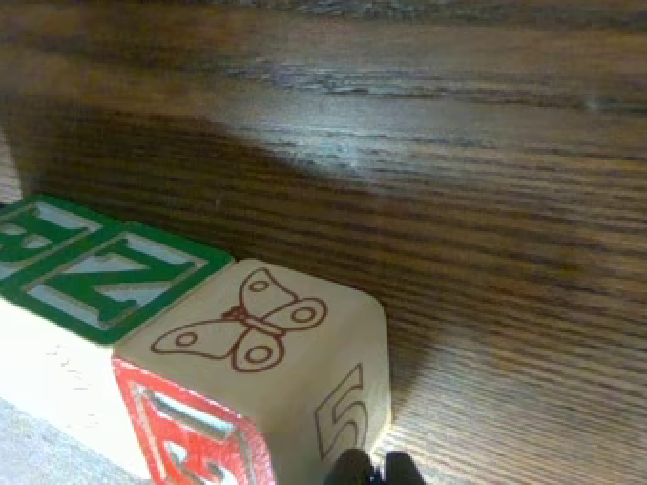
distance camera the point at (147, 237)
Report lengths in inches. About 4.8 inches.
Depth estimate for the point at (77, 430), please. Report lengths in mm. About 113 millimetres.
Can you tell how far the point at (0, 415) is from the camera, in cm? About 24.5 centimetres.
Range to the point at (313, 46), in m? About 0.084 metres.
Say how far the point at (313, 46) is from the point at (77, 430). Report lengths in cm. About 7.9 centimetres.
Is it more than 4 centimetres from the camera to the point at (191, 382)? Yes.
